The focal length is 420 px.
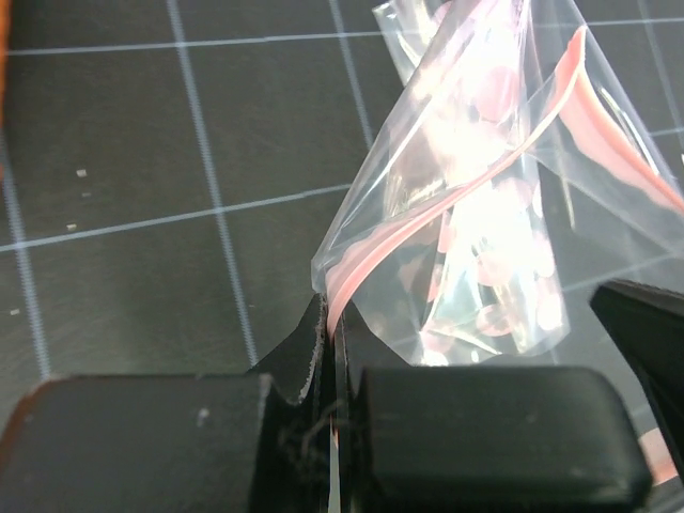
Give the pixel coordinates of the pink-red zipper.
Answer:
(428,219)

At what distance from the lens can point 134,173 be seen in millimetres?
241

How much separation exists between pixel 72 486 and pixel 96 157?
25.1cm

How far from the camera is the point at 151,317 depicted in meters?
0.23

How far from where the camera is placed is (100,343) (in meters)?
0.22

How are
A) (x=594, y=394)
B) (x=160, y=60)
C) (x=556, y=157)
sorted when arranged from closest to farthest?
(x=594, y=394) < (x=160, y=60) < (x=556, y=157)

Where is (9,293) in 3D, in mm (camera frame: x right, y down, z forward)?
(-173, 18, 215)

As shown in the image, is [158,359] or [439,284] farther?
[439,284]

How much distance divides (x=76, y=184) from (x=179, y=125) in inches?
2.61

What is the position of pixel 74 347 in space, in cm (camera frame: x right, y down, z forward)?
(-14.3, 4.7, 22.0)

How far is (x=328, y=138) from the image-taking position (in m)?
0.28

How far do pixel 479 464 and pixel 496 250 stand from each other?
290mm

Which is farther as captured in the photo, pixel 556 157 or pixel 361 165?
pixel 556 157

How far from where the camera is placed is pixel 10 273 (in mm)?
216

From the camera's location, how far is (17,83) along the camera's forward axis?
0.23 meters

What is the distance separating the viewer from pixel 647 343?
0.12 meters

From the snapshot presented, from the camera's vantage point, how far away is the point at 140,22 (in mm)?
254

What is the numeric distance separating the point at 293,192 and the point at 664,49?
39.5 centimetres
